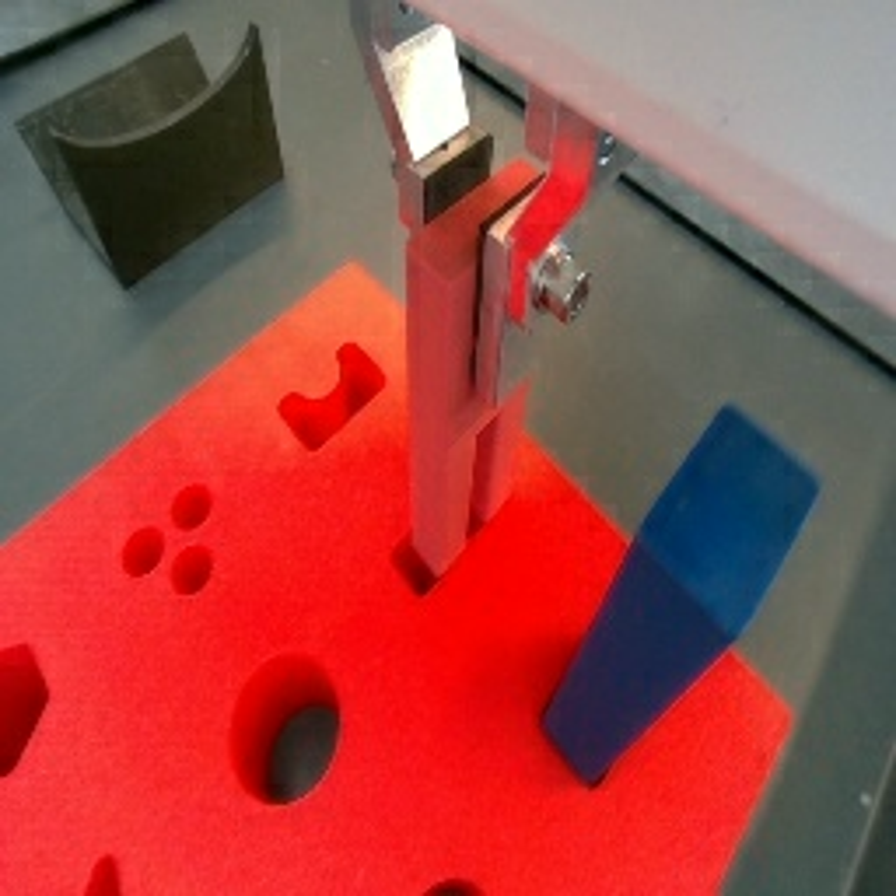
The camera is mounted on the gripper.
What is the longest dimension of the peg in cm? Answer: 10.0
The board — depth in cm? Answer: 18.2
Along the viewing direction, how far away is the peg in cm? Answer: 9.4
How far apart are the board at (407, 687) and the peg at (684, 600) in real space, point to point in cm? Answer: 10.9
